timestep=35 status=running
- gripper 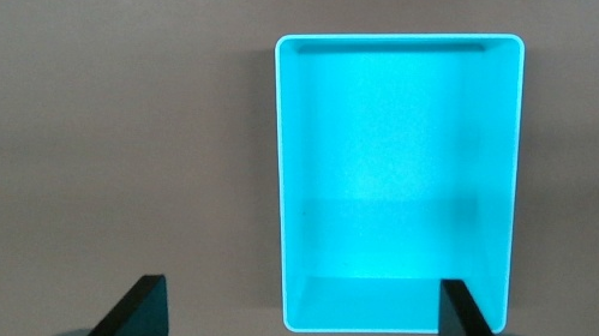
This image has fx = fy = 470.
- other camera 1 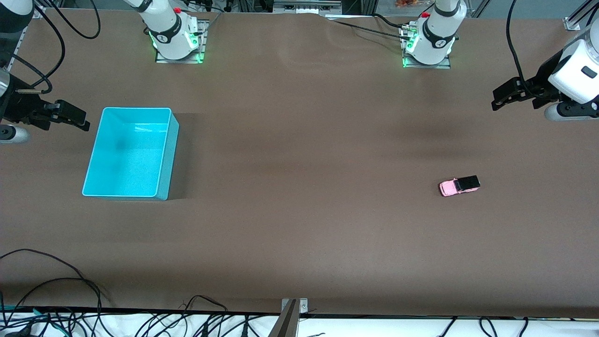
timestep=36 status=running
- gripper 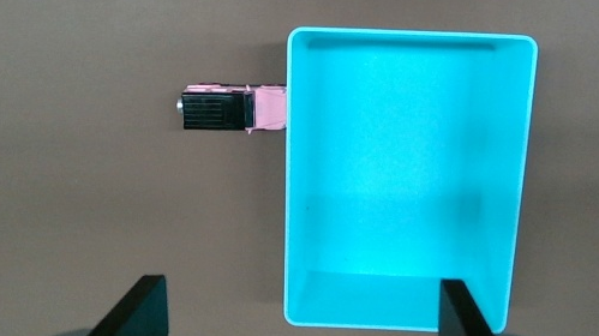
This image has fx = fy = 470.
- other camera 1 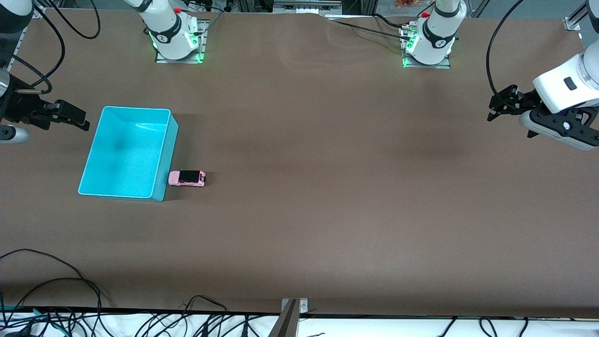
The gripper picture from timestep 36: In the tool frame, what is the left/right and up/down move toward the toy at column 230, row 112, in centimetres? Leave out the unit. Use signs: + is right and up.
(-10.6, 2.6)
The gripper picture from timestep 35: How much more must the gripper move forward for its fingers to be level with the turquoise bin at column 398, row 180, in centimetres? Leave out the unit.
40.1
